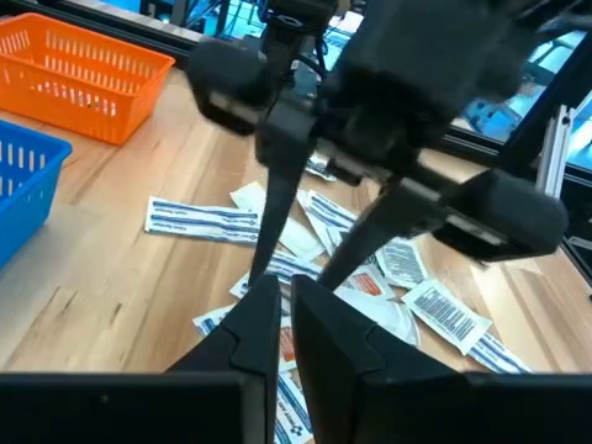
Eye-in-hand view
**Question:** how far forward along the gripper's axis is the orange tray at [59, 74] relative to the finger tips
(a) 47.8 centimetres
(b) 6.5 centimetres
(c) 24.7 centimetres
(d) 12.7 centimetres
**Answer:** c

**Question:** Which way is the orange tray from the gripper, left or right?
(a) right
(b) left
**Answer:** b

